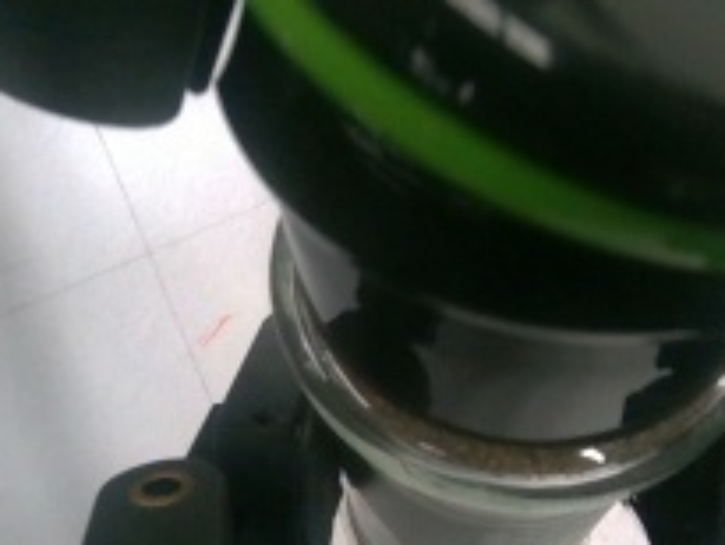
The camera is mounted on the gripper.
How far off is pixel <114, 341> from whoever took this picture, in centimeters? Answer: 25.4
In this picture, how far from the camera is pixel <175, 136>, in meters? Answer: 0.300
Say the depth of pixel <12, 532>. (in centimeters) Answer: 22.4
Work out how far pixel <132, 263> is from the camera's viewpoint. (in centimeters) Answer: 27.0
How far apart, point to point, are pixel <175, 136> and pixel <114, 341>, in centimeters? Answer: 8.8
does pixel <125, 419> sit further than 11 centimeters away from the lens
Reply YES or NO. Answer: YES.
